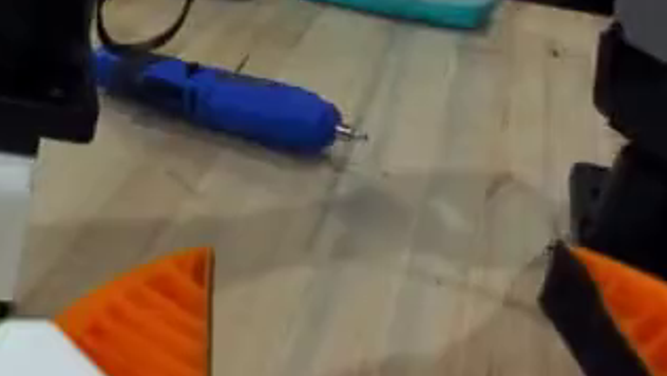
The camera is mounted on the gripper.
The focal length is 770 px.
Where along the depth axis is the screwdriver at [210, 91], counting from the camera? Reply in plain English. The screwdriver at [210, 91] is at a depth of 55 cm.
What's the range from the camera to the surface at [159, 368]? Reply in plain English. The surface at [159, 368] is at a depth of 12 cm.
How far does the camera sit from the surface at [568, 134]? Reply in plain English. The camera is separated from the surface at [568, 134] by 66 cm.
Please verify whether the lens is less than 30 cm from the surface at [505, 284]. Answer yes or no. No
